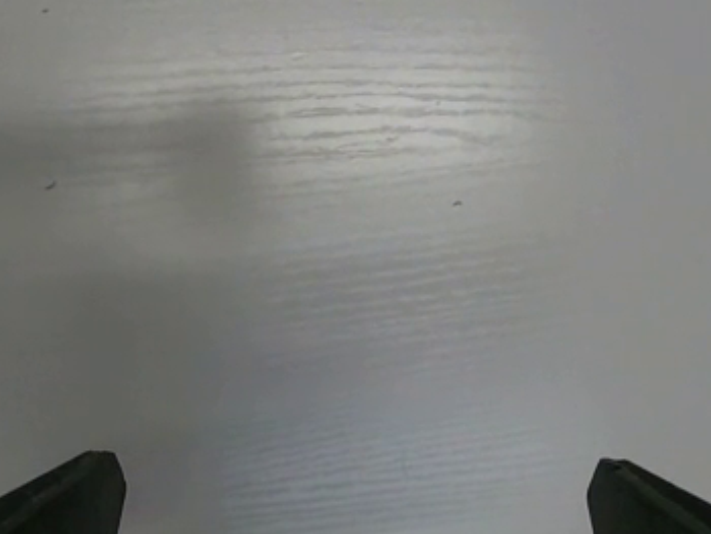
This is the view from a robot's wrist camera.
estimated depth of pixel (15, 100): 9.3 inches
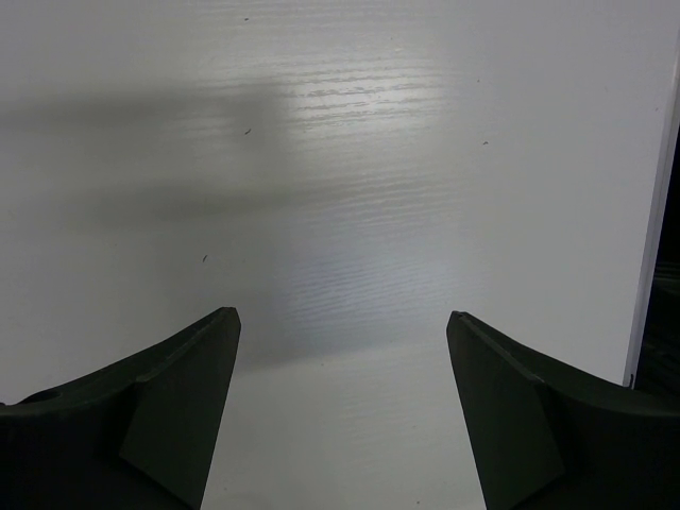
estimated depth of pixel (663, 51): 9.0 inches
